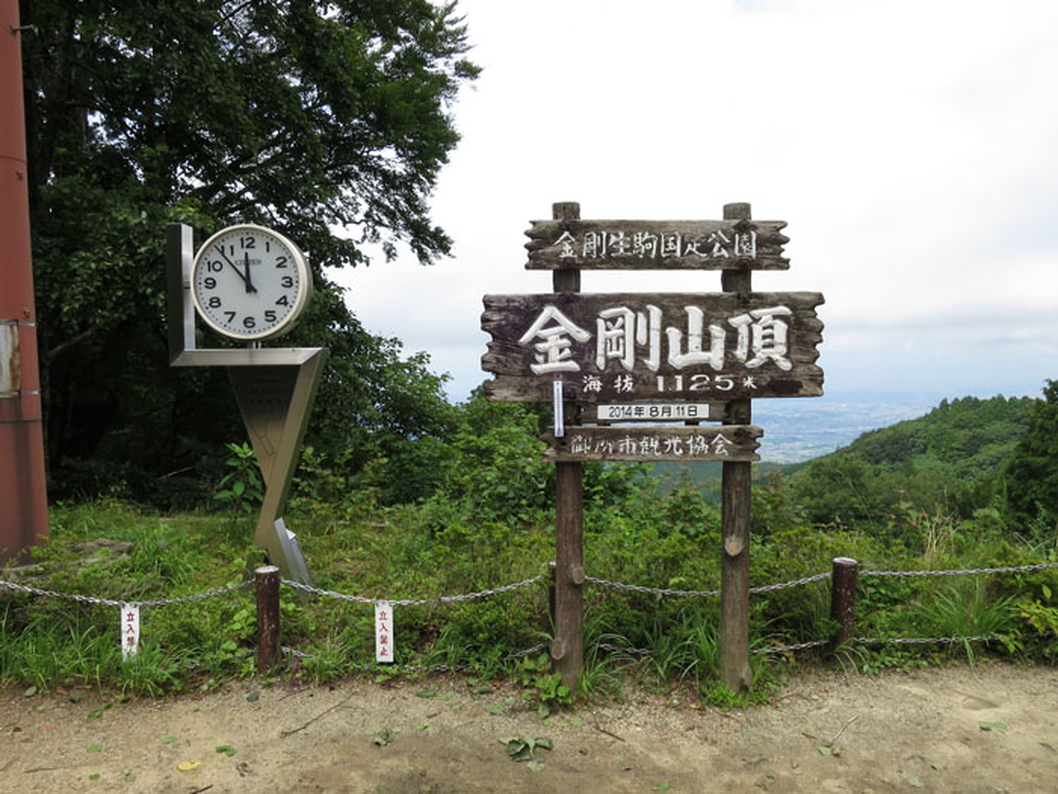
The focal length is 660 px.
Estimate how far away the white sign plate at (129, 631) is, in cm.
440.2
